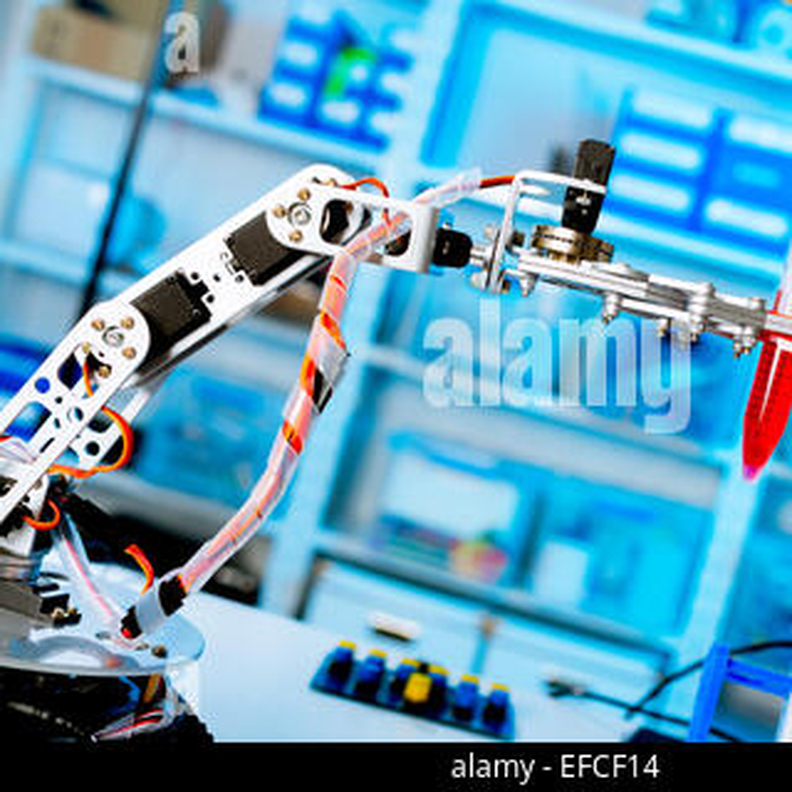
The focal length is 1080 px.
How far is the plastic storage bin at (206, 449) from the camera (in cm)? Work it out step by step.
Opposite edges: (148, 418), (267, 456)
Physical span ≈ 27.4 cm
Apparent span = √((267 − 148)² + (456 − 418)²) = 125 px
Depth = focal length × physical span / apparent span = 1080 × 27.4 / 125 = 236.7 cm
